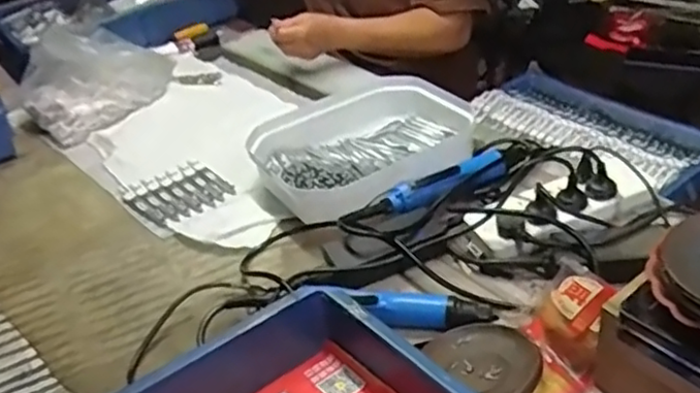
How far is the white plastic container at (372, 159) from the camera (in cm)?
88.2
